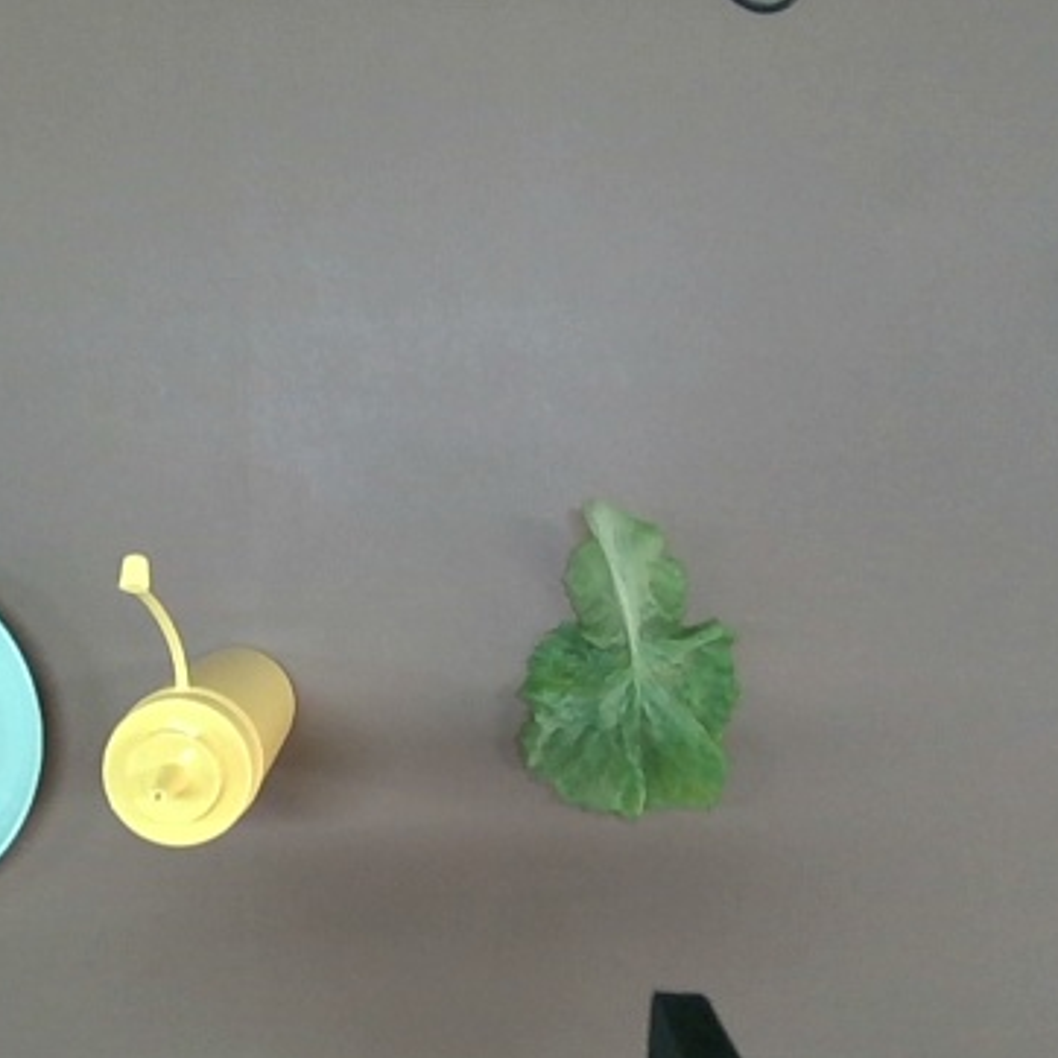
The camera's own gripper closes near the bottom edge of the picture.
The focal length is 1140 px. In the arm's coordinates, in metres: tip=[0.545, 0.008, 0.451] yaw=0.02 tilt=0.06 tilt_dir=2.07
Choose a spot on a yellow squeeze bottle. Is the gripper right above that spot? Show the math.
Yellow squeeze bottle: at (191, 758)
Going straight down, the gripper lands at: (398, 669)
Error right in the image ≈ -0.077 m
Error up in the image ≈ -0.014 m
Image right, in the arm's axes = (cos(yaw), sin(yaw)) = (cos(0.02), sin(0.02)) = (1.000, 0.020)
Image up, in the arm's axes = (-sin(yaw), cos(yaw)) = (-0.020, 1.000)
Move = error right × image right + error up × image up = -0.077 × (1.000, 0.020) + (-0.014) × (-0.020, 1.000) = (-0.077, -0.016) m
New position = tip + move = (0.545, 0.008) + (-0.077, -0.016) = (0.468, -0.008) m
Distance to move = √((-0.077)² + (-0.016)²) = 0.079 m
Lined up (within 0.02 m)? 0.079 ≥ 0.02, so no
